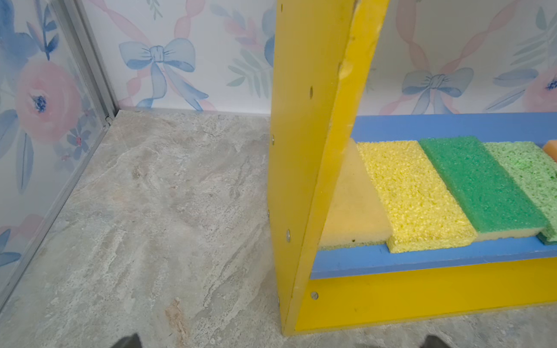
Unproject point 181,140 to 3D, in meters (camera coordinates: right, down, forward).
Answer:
(-0.184, -0.058, 0.551)

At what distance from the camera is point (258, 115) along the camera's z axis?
61.9 cm

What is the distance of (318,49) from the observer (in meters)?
0.146

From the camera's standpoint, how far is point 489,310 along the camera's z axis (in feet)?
1.169

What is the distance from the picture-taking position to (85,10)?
1.703 ft

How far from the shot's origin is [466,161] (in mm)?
301

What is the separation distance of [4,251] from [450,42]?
0.798 meters

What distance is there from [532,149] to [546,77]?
42.9 centimetres

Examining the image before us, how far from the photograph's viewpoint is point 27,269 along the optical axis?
36.3 centimetres

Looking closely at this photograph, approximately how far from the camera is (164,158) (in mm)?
514

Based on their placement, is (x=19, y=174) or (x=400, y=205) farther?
(x=19, y=174)

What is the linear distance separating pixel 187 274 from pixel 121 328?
88 millimetres

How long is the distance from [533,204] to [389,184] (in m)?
0.130

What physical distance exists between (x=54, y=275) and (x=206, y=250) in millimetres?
186

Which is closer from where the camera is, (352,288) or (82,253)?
(352,288)

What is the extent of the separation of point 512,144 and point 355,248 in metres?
0.234

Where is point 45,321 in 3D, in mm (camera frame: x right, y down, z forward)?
(-265, 158, 323)

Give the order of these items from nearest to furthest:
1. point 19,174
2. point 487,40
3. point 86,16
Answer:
point 19,174
point 86,16
point 487,40

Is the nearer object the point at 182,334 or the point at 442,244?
the point at 442,244

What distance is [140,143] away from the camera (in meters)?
0.536

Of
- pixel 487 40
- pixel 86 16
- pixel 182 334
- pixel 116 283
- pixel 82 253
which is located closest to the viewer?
pixel 182 334

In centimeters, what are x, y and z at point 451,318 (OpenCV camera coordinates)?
(21.5, 16.9, 35.2)

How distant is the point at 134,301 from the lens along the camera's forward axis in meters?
0.344
